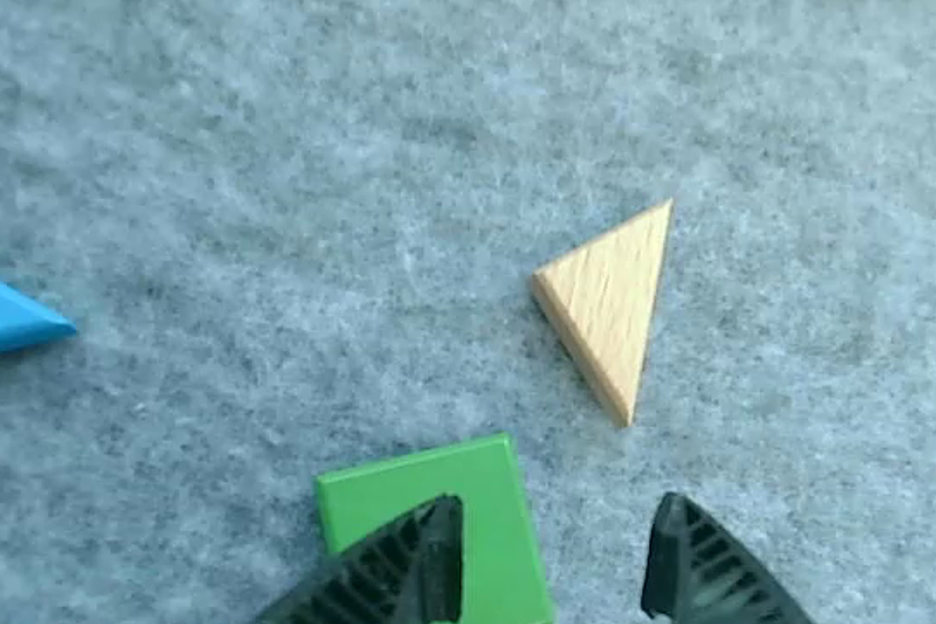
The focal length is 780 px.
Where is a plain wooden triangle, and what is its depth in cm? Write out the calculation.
Pixel: (612, 303)
Opposite edges: (534, 292), (652, 314)
Apparent span = √((652 - 534)² + (314 - 292)²) = 120 px
True span ≈ 2.3 cm
Distance = focal length · true span / apparent span = 780 · 2.3 / 120 = 14.9 cm
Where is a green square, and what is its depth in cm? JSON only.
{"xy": [498, 555], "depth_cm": 13.7}
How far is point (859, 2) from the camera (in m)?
0.19
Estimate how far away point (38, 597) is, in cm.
12.8
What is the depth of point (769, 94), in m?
0.18
